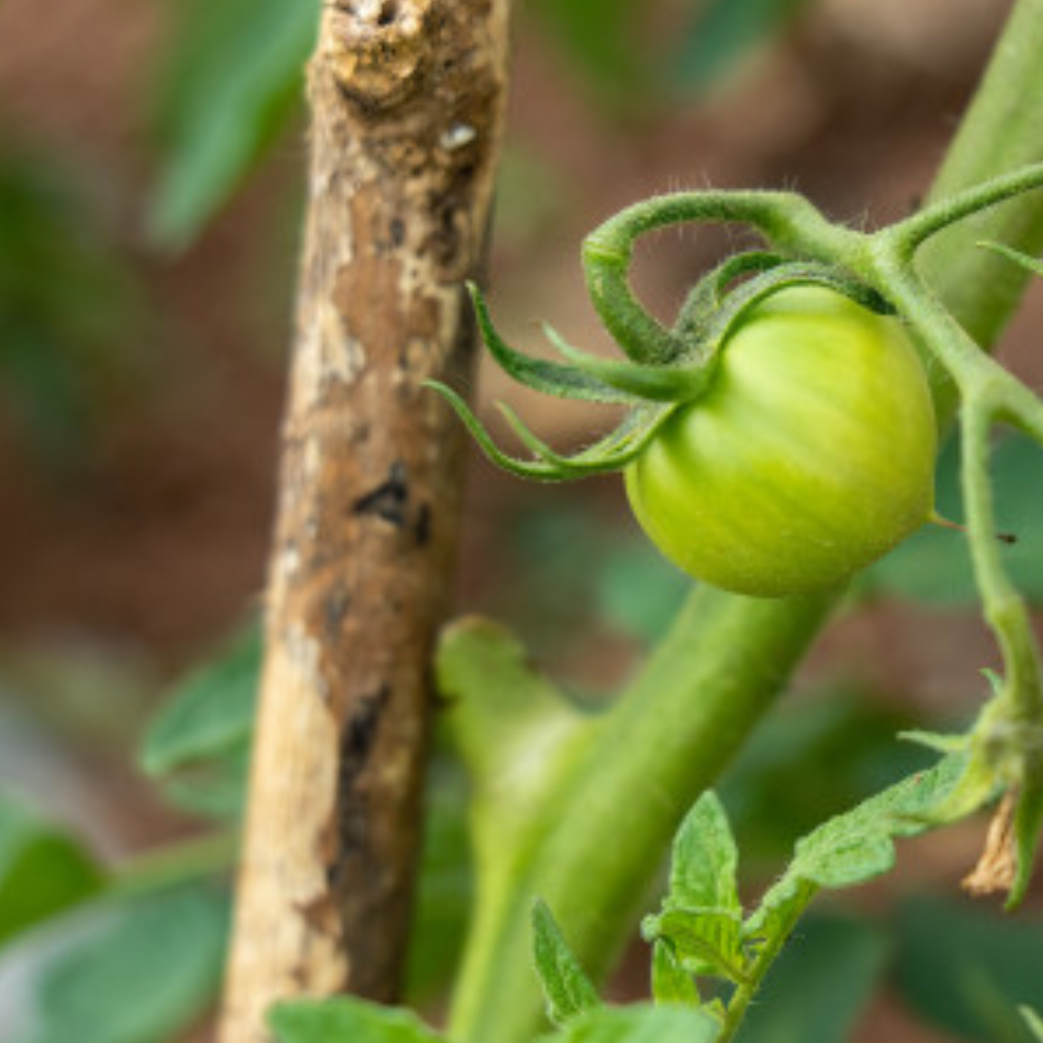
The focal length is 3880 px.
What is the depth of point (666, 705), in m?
0.377
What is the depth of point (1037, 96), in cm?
36.2
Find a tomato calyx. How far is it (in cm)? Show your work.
Position in the image: (638, 365)
Edge pixels: (477, 439), (838, 267)
Size in the image = √((838 - 477)² + (439 - 267)²) = 400 px
Real size ≈ 3.4 cm
Depth = focal length · real size / size in the image = 3880 · 3.4 / 400 = 33.0 cm
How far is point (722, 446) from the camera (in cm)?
32.5
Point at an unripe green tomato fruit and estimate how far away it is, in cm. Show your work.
Position in the image: (792, 449)
Edge pixels: (687, 568), (901, 327)
Size in the image = √((901 - 687)² + (568 - 327)²) = 322 px
Real size ≈ 2.7 cm
Depth = focal length · real size / size in the image = 3880 · 2.7 / 322 = 32.5 cm
